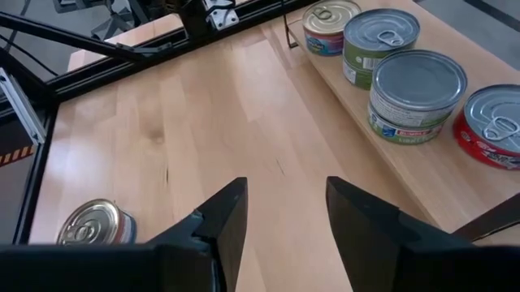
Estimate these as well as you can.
the gold-lidded can at [329, 27] offset from the fingertips along pointing direction: 32 cm.
required lateral move for the gold-lidded can at [329, 27]: Right.
TCP vertical move in camera frame for the gold-lidded can at [329, 27]: Up.
